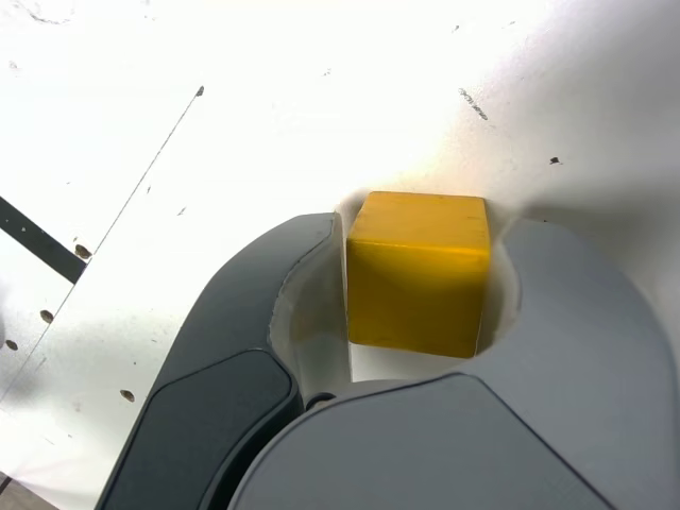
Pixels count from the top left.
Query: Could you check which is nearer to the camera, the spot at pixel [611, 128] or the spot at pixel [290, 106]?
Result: The spot at pixel [611, 128], it seems.
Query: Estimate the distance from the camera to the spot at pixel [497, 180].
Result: 0.141 metres or so.
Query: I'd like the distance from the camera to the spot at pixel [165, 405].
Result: Close to 0.068 metres.
